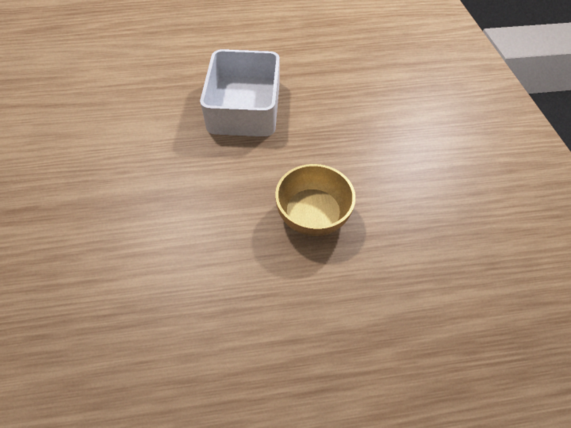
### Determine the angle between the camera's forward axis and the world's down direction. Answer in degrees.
33

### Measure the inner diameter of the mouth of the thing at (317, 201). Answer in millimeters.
66

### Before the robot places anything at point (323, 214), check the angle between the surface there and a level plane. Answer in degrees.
0

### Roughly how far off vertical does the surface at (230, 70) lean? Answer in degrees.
0

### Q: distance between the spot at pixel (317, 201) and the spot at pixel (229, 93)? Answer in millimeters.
185

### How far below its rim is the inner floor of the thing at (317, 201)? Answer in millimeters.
25

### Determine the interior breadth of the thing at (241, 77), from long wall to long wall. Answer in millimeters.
71

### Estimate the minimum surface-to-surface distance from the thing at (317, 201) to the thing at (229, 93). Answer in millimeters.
75

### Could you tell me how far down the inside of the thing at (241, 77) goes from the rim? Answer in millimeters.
34

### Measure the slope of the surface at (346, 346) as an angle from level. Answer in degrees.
0

